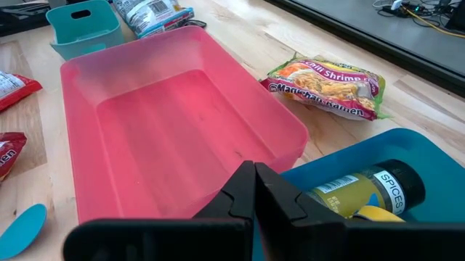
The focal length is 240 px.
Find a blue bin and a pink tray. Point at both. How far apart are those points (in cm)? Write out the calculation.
Blue bin: pixel (84, 22), depth ≈ 44.9 cm
Pink tray: pixel (173, 116), depth ≈ 31.7 cm
Gap in the image plane ≈ 27.9 cm
Depth gap = 44.9 − 31.7 = 13.2 cm
Straight-line distance = √(gap in the image plane² + depth gap²) = √(27.9² + 13.2²) = 30.9 cm
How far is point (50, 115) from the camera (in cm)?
32.8
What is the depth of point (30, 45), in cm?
45.9
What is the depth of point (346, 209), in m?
0.18
